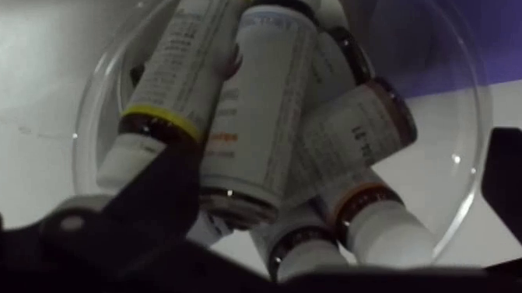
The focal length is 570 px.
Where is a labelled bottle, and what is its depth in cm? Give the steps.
Location: (258, 110)
Opposite edges: (223, 84), (303, 101)
Size in the image = sqrt((303 - 223)**2 + (101 - 84)**2) = 82 px
Physical size ~ 2.3 cm
Depth = focal length * physical size / size in the image = 570 * 2.3 / 82 = 16.0 cm
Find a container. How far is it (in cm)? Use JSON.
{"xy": [434, 71], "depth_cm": 24.0}
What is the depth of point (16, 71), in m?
0.211
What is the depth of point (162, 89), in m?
0.161
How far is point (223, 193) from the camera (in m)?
0.146
